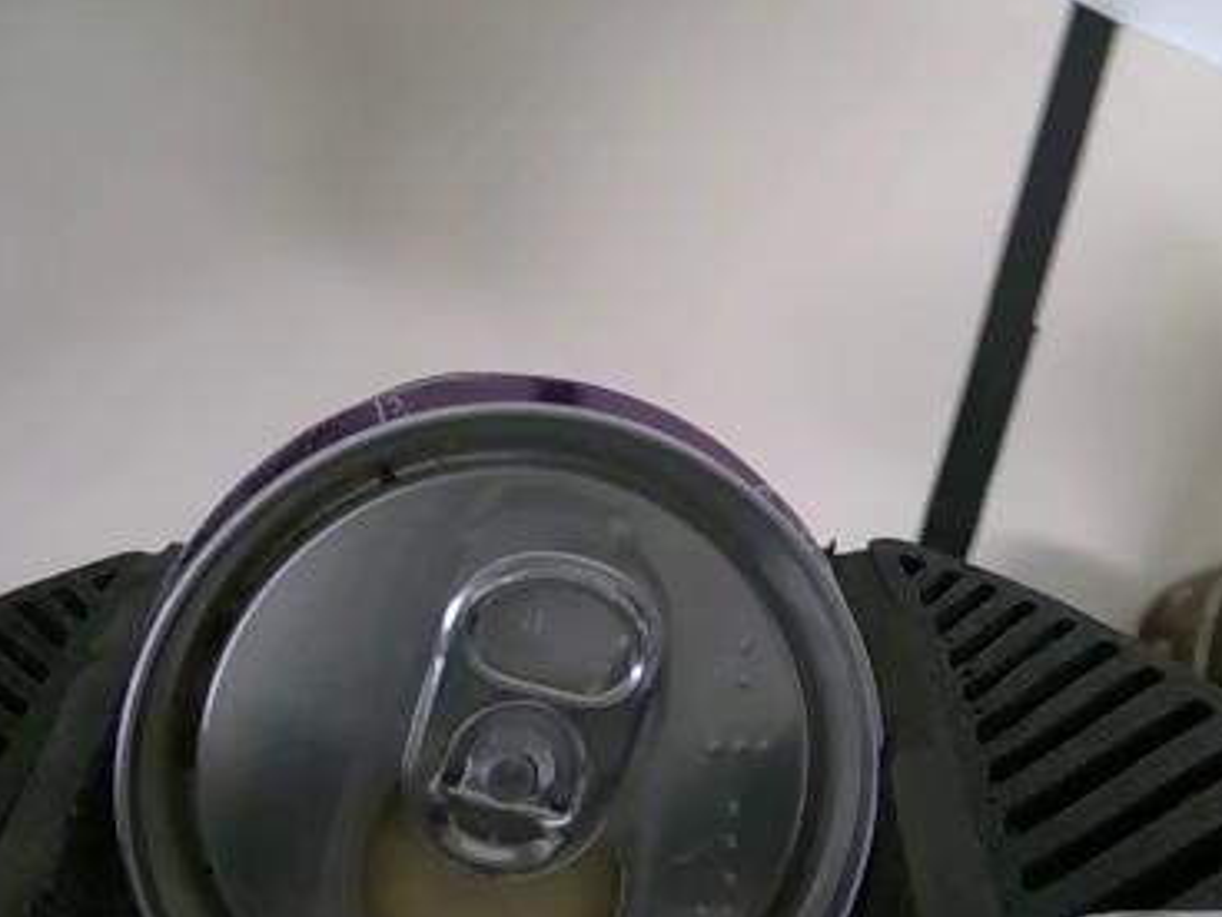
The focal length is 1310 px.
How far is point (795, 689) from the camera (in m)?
0.095
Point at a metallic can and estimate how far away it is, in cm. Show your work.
Position in the image: (499, 752)
Endpoints: (117, 760), (874, 760)
Size in the image = 874 - 117 = 757 px
Actual size: about 5.3 cm
Depth = focal length * actual size / size in the image = 1310 * 5.3 / 757 = 9.2 cm
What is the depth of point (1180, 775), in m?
0.083
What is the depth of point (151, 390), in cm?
37.8
